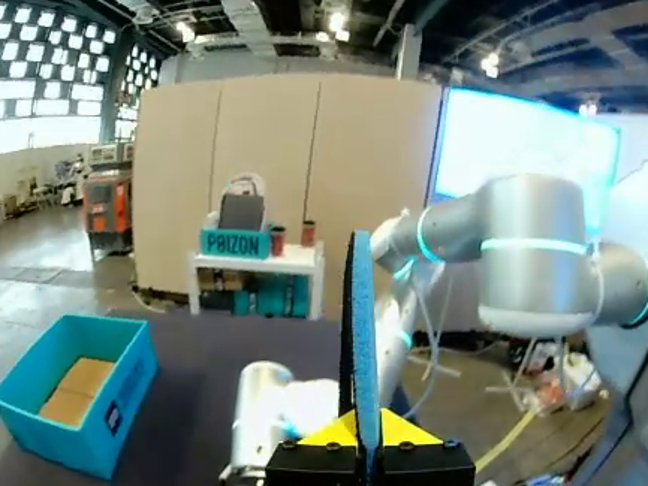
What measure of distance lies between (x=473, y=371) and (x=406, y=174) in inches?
58.68

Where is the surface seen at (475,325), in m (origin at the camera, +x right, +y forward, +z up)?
(1.254, 2.356, -0.669)

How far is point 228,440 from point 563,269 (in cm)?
63.4

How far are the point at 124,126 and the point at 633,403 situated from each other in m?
7.601

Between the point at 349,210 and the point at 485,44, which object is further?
the point at 485,44

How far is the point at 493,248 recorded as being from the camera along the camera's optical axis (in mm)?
289

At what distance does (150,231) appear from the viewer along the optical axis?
2.447 m

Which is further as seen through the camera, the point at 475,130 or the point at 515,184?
the point at 475,130

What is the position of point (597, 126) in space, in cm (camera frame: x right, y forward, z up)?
(141.0, 114.4, 71.6)

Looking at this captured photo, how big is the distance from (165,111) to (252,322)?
6.860 feet

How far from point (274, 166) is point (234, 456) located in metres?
1.990

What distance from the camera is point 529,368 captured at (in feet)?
6.139

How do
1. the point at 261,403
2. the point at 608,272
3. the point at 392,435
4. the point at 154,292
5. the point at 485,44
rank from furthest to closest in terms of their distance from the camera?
the point at 485,44
the point at 154,292
the point at 261,403
the point at 608,272
the point at 392,435

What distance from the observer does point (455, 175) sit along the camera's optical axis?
173.1cm

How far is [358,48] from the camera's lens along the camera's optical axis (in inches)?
234.93

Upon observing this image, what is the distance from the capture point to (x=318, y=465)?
0.070 metres

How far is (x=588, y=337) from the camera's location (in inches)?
15.31

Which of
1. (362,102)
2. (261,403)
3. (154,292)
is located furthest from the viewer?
(154,292)

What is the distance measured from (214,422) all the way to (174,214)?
2.155 metres

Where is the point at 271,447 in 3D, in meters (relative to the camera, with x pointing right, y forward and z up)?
(-0.085, 0.378, -0.285)

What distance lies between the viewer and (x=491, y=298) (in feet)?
0.941

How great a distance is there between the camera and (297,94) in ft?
6.631

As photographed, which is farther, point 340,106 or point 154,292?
point 154,292
